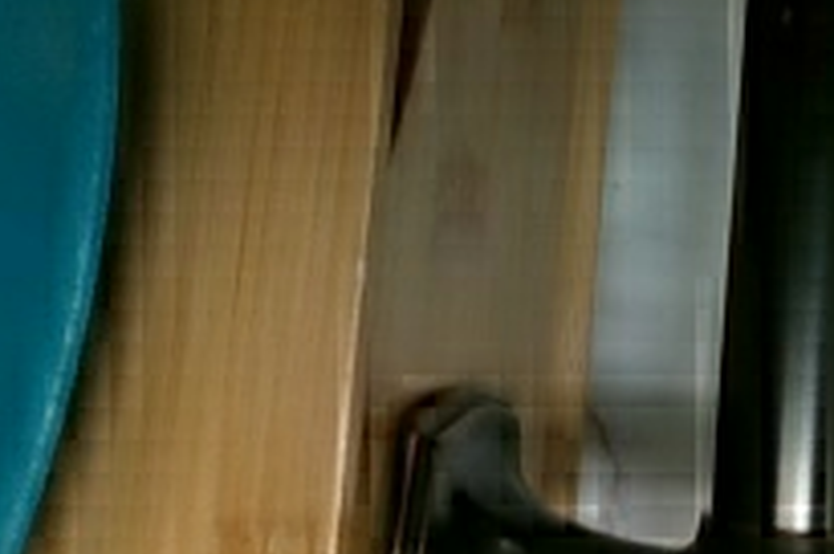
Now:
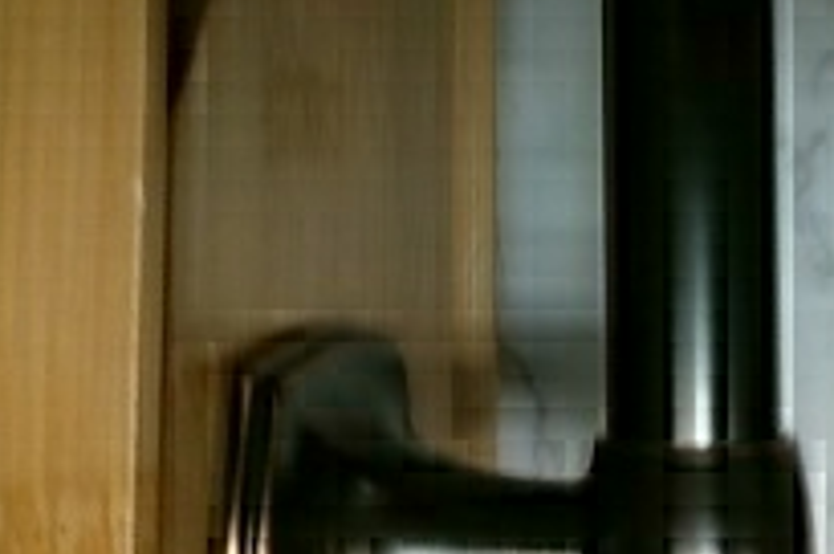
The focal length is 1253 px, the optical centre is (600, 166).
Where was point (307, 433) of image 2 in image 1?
[458, 491]
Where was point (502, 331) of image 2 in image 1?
[589, 397]
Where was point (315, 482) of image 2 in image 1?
[458, 532]
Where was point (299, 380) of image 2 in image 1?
[449, 442]
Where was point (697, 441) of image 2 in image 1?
[798, 526]
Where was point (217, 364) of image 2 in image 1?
[387, 419]
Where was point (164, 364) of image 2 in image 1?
[362, 423]
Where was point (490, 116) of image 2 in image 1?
[595, 193]
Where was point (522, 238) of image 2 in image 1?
[613, 308]
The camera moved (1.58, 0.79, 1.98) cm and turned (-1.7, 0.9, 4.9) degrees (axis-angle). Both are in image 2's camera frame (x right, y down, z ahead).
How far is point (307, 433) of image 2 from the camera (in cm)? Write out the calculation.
Match in image 1: (458, 491)
Lens distortion: small
With the camera's turn undone = (458, 491) rotated by (1.7, -0.9, -4.9) degrees = (466, 464)
Shift in x = 466 − 307 = 159 px
Pixels from centre = 466 − 600 = -134 px
Depth = (focal length × move right − pixels from centre × move ahead) / shift = (1253 × 1.58 − (-134) × 1.98) / 159 = (1979.74 − (-265.32)) / 159 = 2245.06 / 159 = 14.1 cm
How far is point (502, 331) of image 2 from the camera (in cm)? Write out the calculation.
Match in image 1: (589, 397)
Lens distortion: small
With the camera's turn undone = (589, 397) rotated by (1.7, -0.9, -4.9) degrees = (588, 360)
Shift in x = 588 − 502 = 86 px
Pixels from centre = 588 − 600 = -12 px
Depth = (focal length × move right − pixels from centre × move ahead) / shift = (1253 × 1.58 − (-12) × 1.98) / 86 = (1979.74 − (-23.76)) / 86 = 2003.5 / 86 = 23.3 cm
